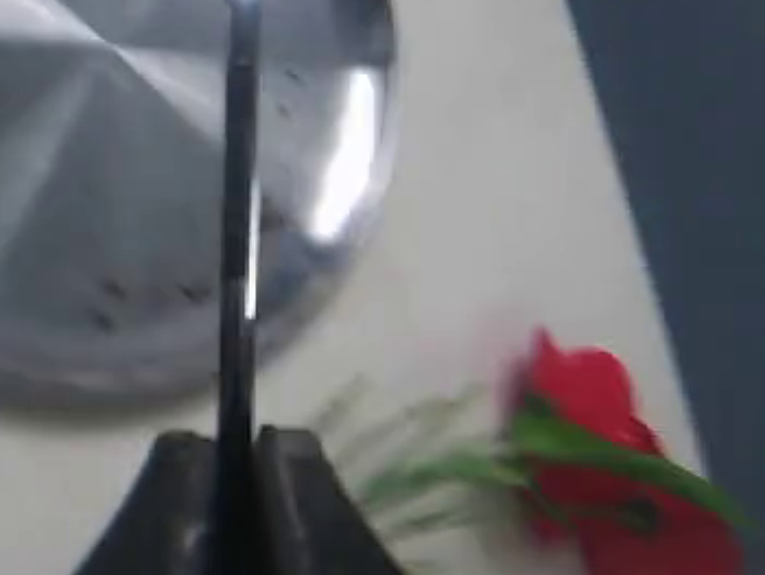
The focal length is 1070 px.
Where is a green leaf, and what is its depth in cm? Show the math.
Position in the image: (538, 436)
Edges: (509, 426), (731, 499)
Apparent size = √((731 − 509)² + (499 − 426)²) = 234 px
Physical size ≈ 9.3 cm
Depth = focal length × physical size ÷ apparent size = 1070 × 9.3 ÷ 234 = 42.5 cm
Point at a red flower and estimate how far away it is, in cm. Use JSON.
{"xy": [661, 552], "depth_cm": 46.3}
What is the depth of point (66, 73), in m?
0.368
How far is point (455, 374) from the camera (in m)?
0.471
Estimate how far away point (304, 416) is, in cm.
42.0
